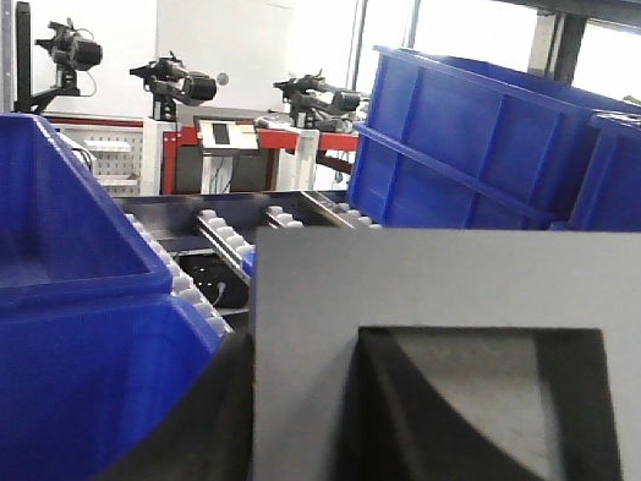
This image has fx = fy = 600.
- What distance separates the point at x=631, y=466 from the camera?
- 121 millimetres from the camera.
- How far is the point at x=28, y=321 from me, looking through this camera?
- The depth is 414 millimetres.
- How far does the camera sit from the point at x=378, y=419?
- Looks like 94 millimetres.
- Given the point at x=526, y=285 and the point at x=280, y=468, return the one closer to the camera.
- The point at x=280, y=468 is closest.
